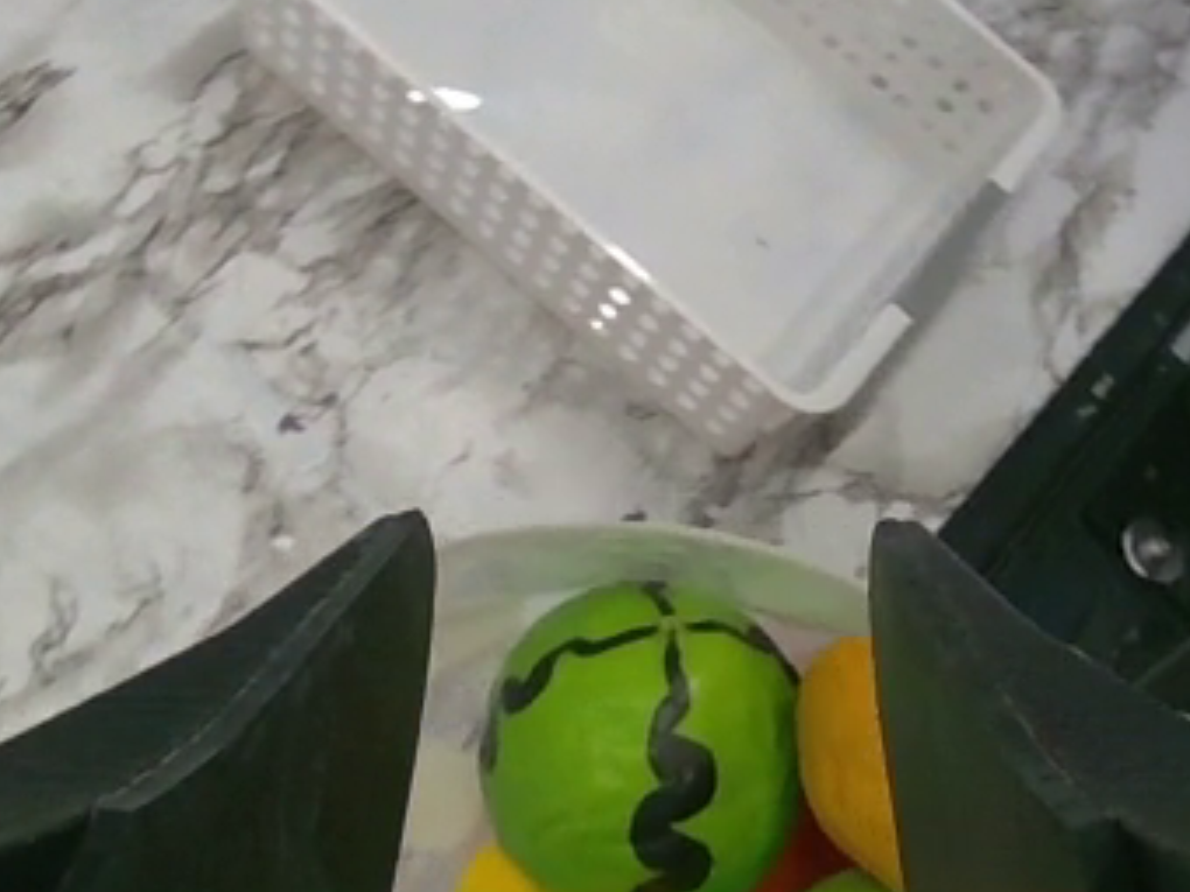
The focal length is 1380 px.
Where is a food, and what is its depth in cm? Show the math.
Pixel: (642, 778)
Opposite edges: (481, 755), (792, 755)
Apparent size = 792 − 481 = 311 px
Actual size ≈ 7.2 cm
Depth = focal length × actual size ÷ apparent size = 1380 × 7.2 ÷ 311 = 31.9 cm
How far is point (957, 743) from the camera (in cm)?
9.9
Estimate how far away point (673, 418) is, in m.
0.564
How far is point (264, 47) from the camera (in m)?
0.549
